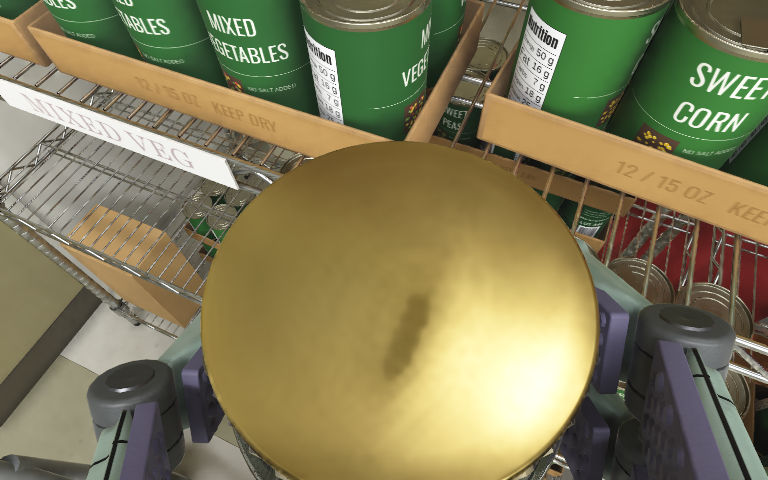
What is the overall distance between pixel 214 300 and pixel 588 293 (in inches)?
2.49

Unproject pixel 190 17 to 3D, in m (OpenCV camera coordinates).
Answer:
(-0.127, -0.146, 0.310)

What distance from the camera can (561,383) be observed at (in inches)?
2.84

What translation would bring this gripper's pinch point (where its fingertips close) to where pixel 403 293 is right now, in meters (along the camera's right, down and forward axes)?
(0.000, -0.015, -0.048)

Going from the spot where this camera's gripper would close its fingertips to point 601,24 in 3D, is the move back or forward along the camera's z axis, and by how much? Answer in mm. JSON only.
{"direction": "forward", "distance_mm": 120}

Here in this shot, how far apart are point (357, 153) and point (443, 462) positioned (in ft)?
0.195

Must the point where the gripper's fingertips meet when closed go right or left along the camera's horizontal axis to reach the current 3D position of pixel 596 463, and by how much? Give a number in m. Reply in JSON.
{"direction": "right", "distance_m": 0.041}

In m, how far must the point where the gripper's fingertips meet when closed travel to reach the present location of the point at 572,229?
0.215

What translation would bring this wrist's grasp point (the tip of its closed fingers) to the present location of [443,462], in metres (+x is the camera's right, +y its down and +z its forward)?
(0.005, 0.007, -0.061)

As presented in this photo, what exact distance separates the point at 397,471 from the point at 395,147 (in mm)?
60

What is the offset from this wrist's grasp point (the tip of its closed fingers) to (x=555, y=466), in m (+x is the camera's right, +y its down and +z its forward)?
(0.343, 0.433, 0.828)

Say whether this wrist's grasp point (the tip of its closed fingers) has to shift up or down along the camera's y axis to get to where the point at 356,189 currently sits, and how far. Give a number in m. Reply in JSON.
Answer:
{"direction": "up", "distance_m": 0.034}

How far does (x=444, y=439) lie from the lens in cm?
6.8

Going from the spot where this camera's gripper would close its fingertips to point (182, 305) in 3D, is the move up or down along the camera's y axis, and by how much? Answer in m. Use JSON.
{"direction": "down", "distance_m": 0.142}

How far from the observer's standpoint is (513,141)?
331 millimetres

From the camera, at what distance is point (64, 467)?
23.60 inches

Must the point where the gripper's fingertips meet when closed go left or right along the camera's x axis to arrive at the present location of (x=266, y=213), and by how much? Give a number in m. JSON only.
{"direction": "left", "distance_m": 0.026}

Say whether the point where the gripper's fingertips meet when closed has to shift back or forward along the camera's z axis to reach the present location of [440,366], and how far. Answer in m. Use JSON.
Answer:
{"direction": "back", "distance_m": 0.054}

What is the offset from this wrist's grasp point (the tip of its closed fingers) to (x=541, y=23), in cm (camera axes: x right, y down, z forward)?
(8.6, -14.8, 14.2)

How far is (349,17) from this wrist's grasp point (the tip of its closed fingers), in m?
0.187
